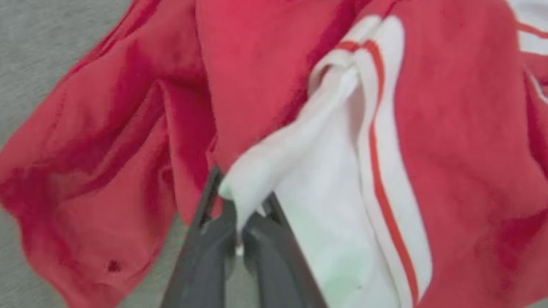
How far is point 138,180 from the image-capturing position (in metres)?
0.160

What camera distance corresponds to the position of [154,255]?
0.573 ft

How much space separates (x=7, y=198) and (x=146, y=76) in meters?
0.085

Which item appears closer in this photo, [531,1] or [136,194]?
[136,194]

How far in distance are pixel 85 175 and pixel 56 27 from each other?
0.093 m

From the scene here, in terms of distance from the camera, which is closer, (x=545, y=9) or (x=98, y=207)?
(x=98, y=207)

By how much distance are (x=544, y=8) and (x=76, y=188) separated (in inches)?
11.28

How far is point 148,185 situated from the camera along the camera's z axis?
0.533 feet

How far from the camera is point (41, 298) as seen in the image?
182 millimetres

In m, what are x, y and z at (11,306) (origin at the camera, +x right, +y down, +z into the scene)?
(-0.137, 0.080, 0.179)

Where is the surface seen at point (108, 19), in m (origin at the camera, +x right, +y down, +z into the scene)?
(-0.096, -0.078, 0.192)

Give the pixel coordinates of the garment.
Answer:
(430,105)

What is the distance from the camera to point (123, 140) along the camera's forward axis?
0.540 feet

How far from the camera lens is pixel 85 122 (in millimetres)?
153

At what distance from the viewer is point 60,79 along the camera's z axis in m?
0.184

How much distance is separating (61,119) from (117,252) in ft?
0.221

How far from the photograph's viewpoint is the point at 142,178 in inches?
6.31
